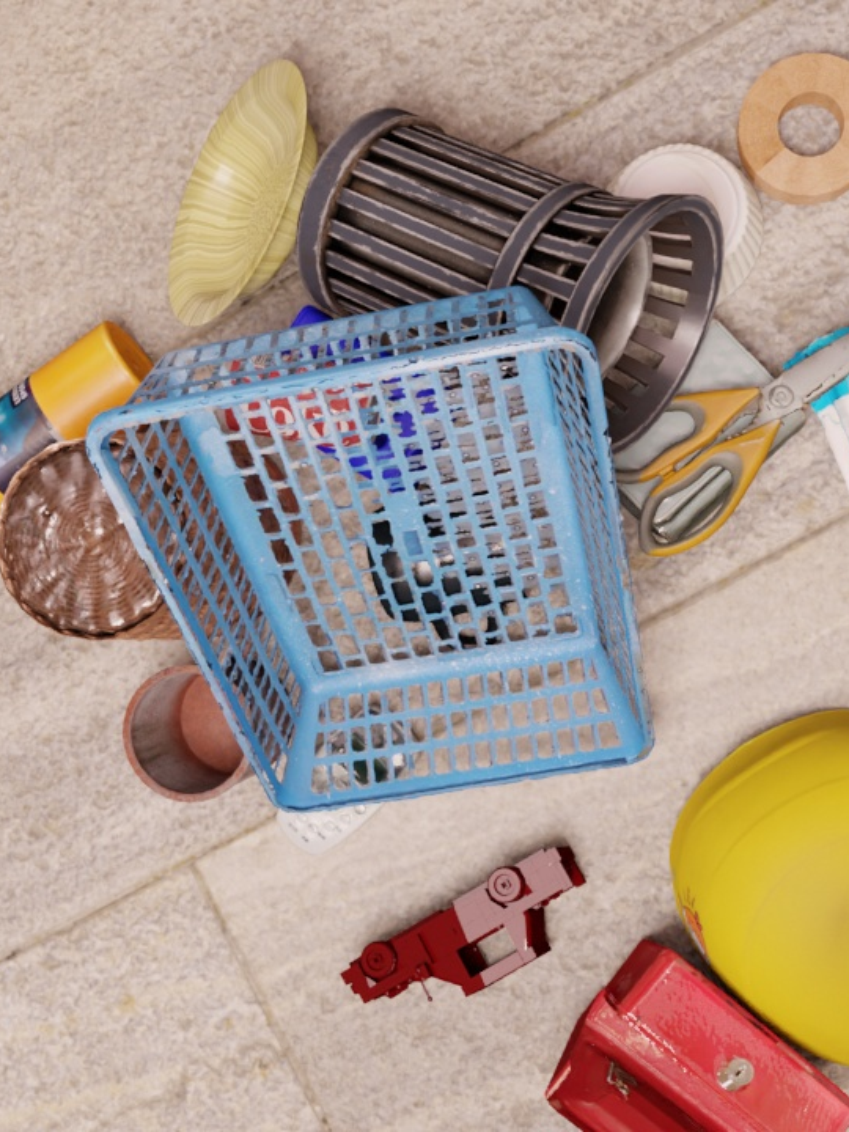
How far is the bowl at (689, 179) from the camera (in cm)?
95.5
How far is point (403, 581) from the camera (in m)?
0.799
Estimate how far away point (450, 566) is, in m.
0.934
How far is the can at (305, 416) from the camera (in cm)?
91.2
